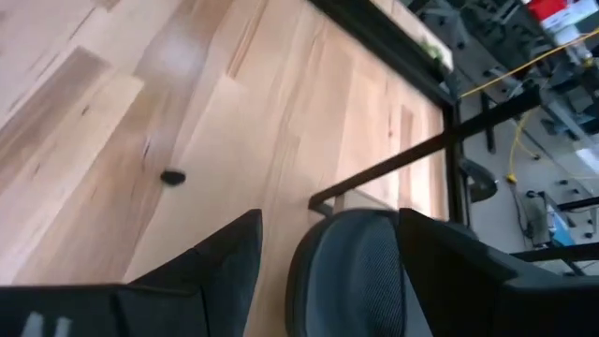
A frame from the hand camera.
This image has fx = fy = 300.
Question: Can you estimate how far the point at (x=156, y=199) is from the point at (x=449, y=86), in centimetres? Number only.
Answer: 45.3

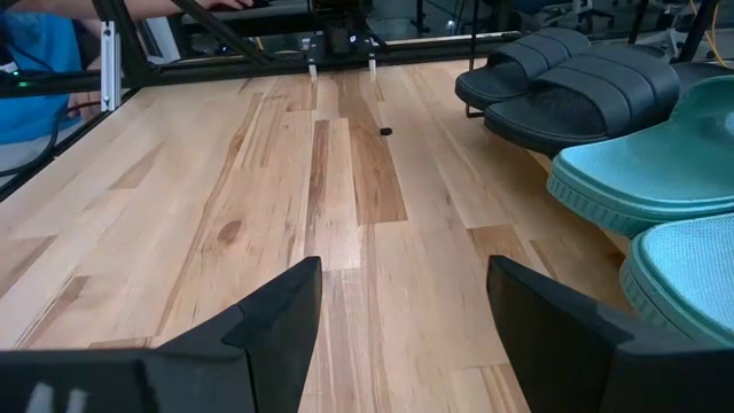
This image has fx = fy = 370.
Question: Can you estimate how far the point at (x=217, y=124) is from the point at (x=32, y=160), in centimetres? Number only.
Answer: 21.1

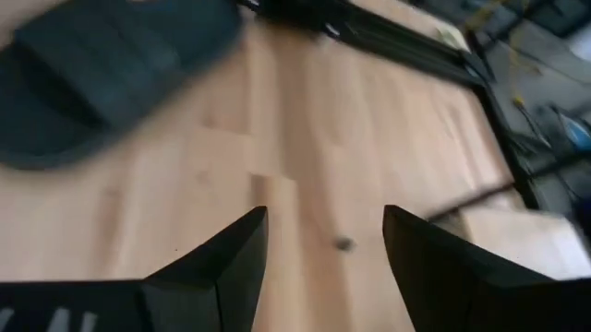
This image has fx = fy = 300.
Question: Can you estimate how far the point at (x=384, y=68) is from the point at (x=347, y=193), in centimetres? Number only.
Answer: 22.5

